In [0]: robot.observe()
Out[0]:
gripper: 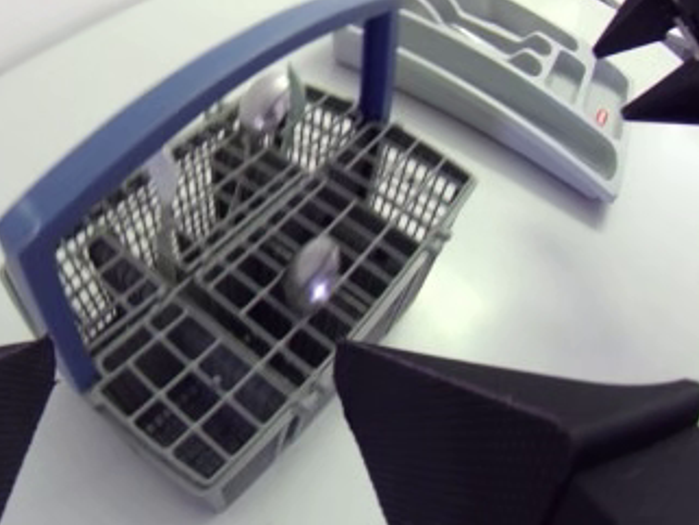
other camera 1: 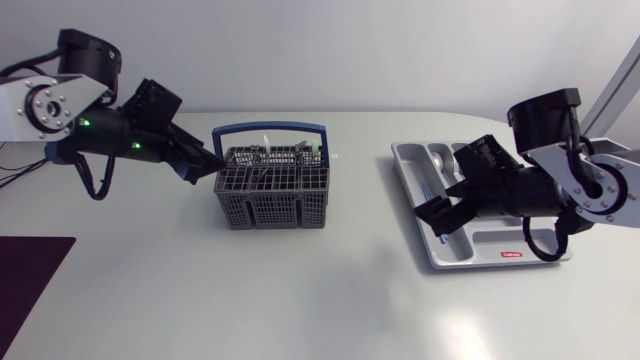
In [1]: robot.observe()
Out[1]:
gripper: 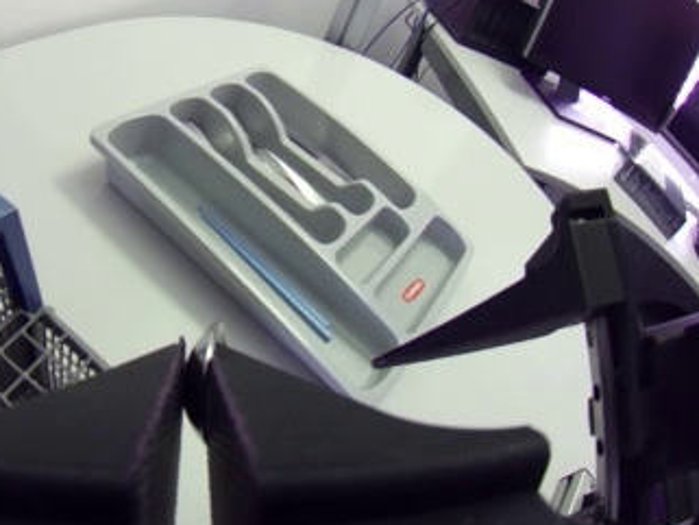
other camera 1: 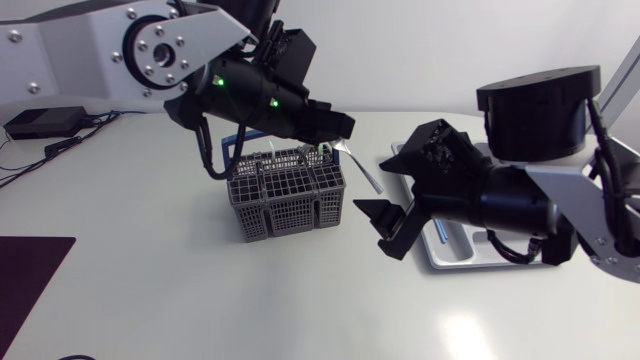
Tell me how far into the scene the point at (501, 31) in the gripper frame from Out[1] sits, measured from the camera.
47.3 in.
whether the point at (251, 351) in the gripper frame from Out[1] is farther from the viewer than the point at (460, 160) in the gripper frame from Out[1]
No.
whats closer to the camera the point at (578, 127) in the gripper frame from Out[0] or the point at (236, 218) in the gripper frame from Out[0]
The point at (236, 218) in the gripper frame from Out[0].
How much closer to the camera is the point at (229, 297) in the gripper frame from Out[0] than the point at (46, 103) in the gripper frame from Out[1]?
10.1 in.
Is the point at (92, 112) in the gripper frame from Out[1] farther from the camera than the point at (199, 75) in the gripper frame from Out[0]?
Yes.
